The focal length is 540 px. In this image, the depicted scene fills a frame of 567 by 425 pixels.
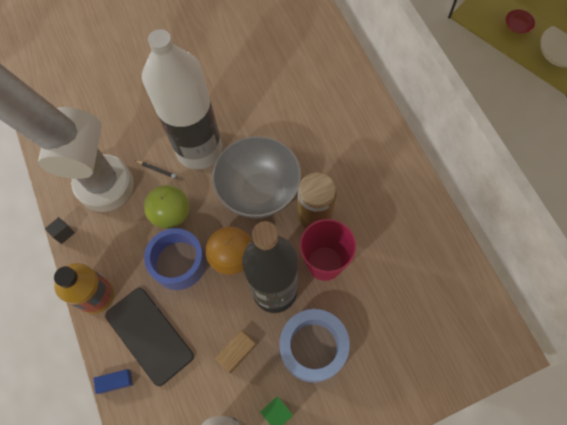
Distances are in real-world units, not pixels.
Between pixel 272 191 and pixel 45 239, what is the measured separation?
1.13 metres

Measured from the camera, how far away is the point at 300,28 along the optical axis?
3.643 ft

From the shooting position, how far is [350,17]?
3.865ft

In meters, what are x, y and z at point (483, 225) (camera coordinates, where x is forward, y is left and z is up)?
(0.966, -0.365, -0.024)

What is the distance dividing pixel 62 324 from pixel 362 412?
1176 millimetres

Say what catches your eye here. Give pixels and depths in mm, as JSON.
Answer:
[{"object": "bottle", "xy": [271, 269], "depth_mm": 697}, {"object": "jar", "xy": [315, 198], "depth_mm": 839}, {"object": "block", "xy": [235, 352], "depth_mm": 853}]

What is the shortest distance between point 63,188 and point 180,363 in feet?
1.28

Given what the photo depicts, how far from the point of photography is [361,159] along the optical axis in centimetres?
99.8

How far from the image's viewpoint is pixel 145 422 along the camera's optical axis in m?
0.84

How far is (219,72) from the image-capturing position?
1075mm

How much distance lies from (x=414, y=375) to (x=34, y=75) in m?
0.91

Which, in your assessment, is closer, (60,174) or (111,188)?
(60,174)

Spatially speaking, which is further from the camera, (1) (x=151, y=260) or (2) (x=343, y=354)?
(1) (x=151, y=260)

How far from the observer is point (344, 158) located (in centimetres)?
100.0

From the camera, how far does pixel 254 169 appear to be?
0.99 metres

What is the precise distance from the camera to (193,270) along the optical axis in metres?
0.88

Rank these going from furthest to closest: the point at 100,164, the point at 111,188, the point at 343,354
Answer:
the point at 111,188 > the point at 100,164 > the point at 343,354

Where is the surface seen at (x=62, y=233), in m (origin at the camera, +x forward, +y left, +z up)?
(0.930, 0.376, -0.035)
